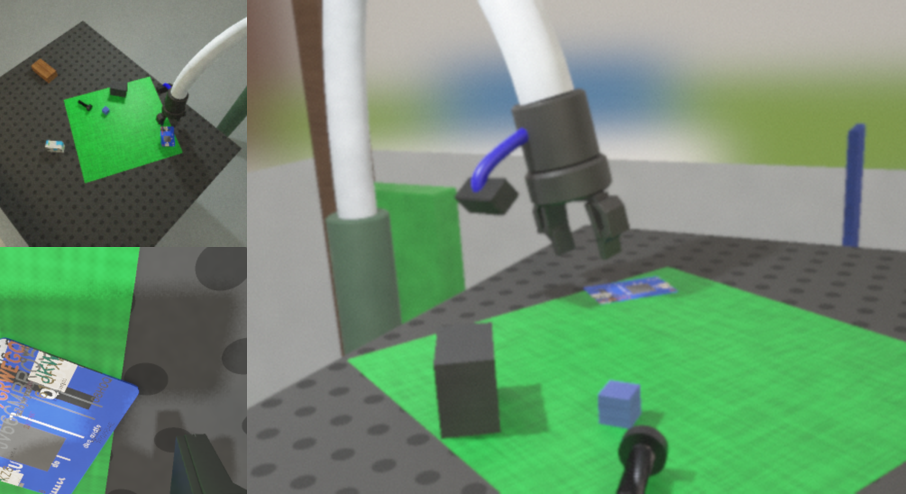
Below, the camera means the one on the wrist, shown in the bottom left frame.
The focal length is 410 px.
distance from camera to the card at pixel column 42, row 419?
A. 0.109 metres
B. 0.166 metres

B.

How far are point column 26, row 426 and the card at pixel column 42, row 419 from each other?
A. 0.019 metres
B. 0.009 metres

B.

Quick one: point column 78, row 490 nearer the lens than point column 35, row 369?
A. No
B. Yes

A.

